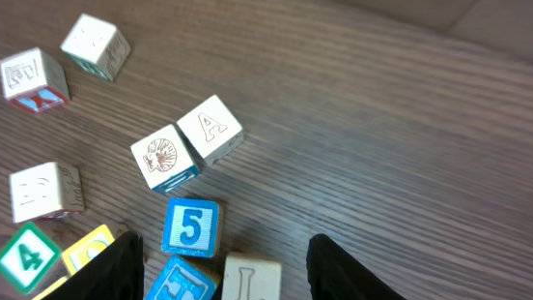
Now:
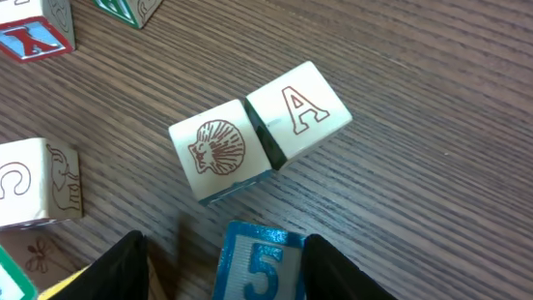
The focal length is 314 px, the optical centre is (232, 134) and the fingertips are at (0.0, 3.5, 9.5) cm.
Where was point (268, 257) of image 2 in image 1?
[193, 216]
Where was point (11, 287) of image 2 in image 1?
[45, 251]
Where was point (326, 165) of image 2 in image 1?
[241, 159]
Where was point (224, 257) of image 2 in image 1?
[168, 220]
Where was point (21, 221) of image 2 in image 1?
[47, 212]
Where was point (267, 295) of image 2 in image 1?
[194, 237]
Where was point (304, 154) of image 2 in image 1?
[220, 153]
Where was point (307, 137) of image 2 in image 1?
[214, 143]
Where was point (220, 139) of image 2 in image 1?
[161, 150]
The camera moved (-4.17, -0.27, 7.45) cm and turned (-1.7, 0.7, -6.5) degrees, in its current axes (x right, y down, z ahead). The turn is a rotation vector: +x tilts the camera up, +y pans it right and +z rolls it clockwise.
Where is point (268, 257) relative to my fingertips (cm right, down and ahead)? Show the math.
In image 1: (193, 216)
Lens distortion: small
Without the rotation = (193, 216) rotated by (1.7, -0.7, 6.5) degrees = (181, 201)
Disparity in x = 181 − 268 = -87 px
Pixels from centre = 181 − 232 = -51 px
Depth = (focal length × move right − pixels from centre × move ahead) ÷ disparity = (314 × (-4.17) − (-51) × 7.45) ÷ (-87) = (-1309.38 − (-379.95)) ÷ (-87) = -929.43 ÷ (-87) = 10.7 cm
Right of the camera = (x − centre x) × depth ÷ focal length = (268 − 232) × 10.7 ÷ 314 = 1.2 cm
Down from the camera = (y − centre y) × depth ÷ focal length = (257 − 134) × 10.7 ÷ 314 = 4.2 cm
From the fingertips = (right, down, depth) − fingertips = (1.2, 4.2, 10.7) − (0.0, 3.5, 9.5) = (1.2, 0.7, 1.2) cm
Is that point where the fingertips would close? maybe
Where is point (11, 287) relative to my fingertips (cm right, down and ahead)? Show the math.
In image 1: (45, 251)
Lens distortion: small
Without the rotation = (45, 251) rotated by (1.7, -0.7, 6.5) degrees = (30, 219)
Disparity in y = 219 − 287 = -68 px
Pixels from centre = 219 − 134 = 85 px
Depth = (focal length × move down − pixels from centre × move ahead) ÷ disparity = (314 × (-0.27) − 85 × 7.45) ÷ (-68) = (-84.78 − 633.25) ÷ (-68) = -718.03 ÷ (-68) = 10.6 cm
Right of the camera = (x − centre x) × depth ÷ focal length = (11 − 232) × 10.6 ÷ 314 = -7.5 cm
Down from the camera = (y − centre y) × depth ÷ focal length = (287 − 134) × 10.6 ÷ 314 = 5.2 cm
From the fingertips = (right, down, depth) − fingertips = (-7.5, 5.2, 10.6) − (0.0, 3.5, 9.5) = (-7.5, 1.7, 1.1) cm
Is that point where the fingertips would close? no
